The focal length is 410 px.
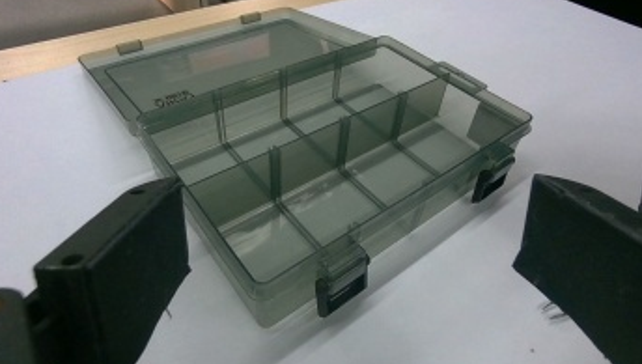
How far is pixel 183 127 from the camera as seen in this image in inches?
9.64

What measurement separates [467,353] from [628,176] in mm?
196

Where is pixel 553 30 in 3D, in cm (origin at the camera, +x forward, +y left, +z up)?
(44.8, -26.4, 17.2)

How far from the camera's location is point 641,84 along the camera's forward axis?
14.83 inches

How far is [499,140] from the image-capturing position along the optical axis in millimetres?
224

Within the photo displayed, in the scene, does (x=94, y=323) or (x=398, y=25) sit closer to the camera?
(x=94, y=323)

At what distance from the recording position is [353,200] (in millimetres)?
243

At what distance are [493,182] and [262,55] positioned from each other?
8.74 inches

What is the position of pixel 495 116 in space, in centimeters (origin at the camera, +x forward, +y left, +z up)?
(25.9, -11.3, 4.2)

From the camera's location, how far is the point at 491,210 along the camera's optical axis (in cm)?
24.9

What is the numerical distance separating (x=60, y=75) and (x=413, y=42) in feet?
1.029

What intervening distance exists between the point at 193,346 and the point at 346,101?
205 mm

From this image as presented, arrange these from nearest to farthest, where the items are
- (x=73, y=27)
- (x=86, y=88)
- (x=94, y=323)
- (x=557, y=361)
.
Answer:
1. (x=94, y=323)
2. (x=557, y=361)
3. (x=86, y=88)
4. (x=73, y=27)

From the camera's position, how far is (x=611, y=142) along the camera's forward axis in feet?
1.012

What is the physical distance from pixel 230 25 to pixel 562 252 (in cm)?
36.7

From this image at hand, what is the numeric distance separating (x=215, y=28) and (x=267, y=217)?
9.09 inches

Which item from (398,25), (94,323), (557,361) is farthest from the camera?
(398,25)

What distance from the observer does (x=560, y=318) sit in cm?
20.1

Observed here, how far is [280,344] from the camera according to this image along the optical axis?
0.181 m

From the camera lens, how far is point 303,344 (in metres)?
0.182

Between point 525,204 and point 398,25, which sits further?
point 398,25

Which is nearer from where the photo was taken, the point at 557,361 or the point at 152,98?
the point at 557,361

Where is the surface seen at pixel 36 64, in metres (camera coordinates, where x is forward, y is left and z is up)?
(0.354, 0.253, 0.105)
